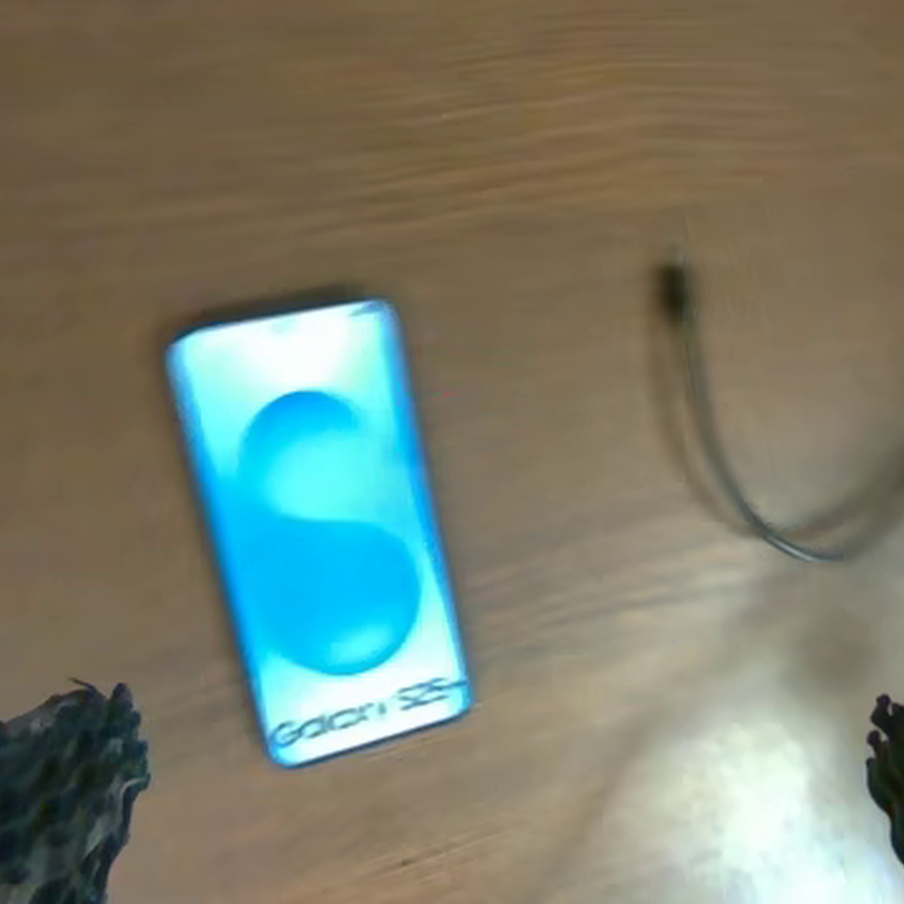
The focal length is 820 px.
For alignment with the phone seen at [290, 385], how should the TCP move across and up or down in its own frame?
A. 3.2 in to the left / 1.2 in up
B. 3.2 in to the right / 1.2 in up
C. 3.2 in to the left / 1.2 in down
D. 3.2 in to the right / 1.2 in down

C. 3.2 in to the left / 1.2 in down

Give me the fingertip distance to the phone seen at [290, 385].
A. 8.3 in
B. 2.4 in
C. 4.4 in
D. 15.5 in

A. 8.3 in

